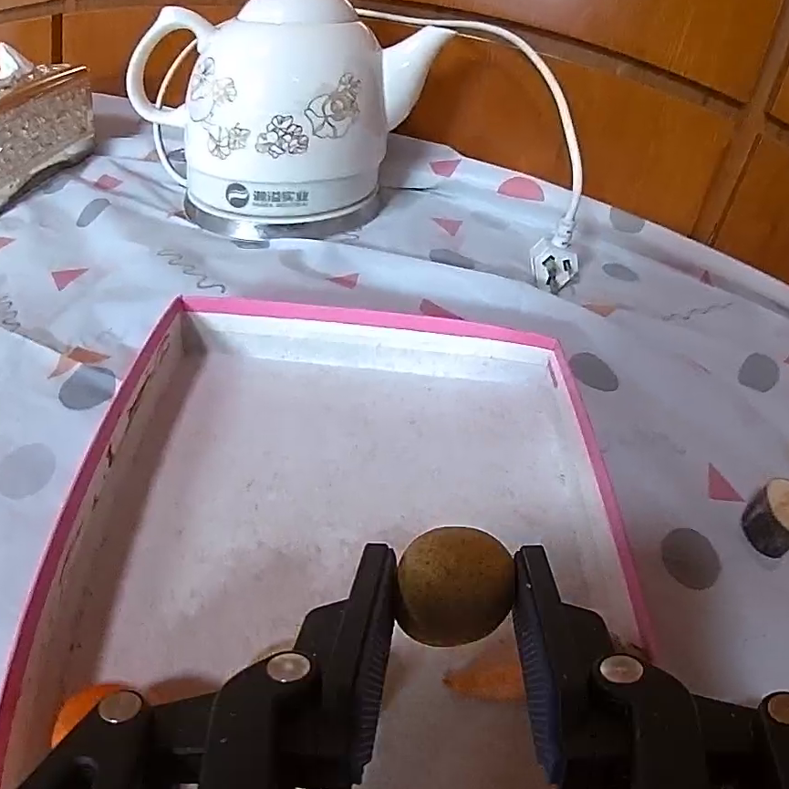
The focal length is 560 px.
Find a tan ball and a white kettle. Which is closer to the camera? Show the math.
Tan ball: pixel (457, 576), depth ~ 10.8 cm
White kettle: pixel (295, 95), depth ~ 29.1 cm
Depths: 10.8 < 29.1
Closer to the camera: tan ball
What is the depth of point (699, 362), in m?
0.33
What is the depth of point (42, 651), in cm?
12.1
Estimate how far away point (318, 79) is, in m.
0.29
